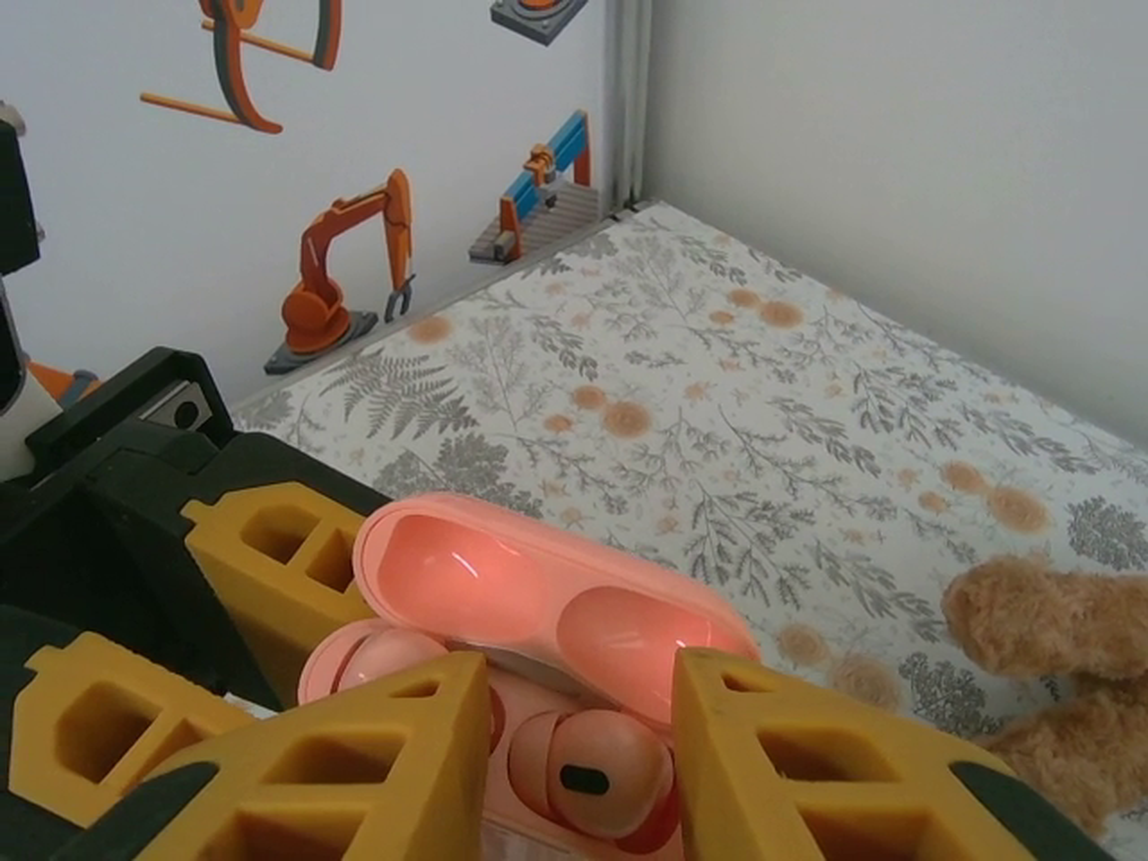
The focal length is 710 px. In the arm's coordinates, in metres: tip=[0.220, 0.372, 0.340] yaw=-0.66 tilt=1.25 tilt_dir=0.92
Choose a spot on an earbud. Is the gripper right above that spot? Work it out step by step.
Earbud: at (592, 770)
Where the gripper would land: (580, 694)
Gap right in the image: about 0.002 m
Gap up in the image: about -0.010 m
Image right, in the arm's axes = (cos(yaw), sin(yaw)) = (cos(-0.66), sin(-0.66)) = (0.790, -0.613)
Image up, in the arm's axes = (-sin(yaw), cos(yaw)) = (0.613, 0.790)
Move = gap right * image right + gap up * image up = 0.002 * (0.790, -0.613) + (-0.010) * (0.613, 0.790) = (-0.005, -0.009) m
Goal = tip + move = (0.220, 0.372) + (-0.005, -0.009) = (0.215, 0.363) m
Distance to move = sqrt((-0.005)^2 + (-0.009)^2) = 0.010 m
Lined up (within 0.02 m)? 0.010 < 0.02, so yes
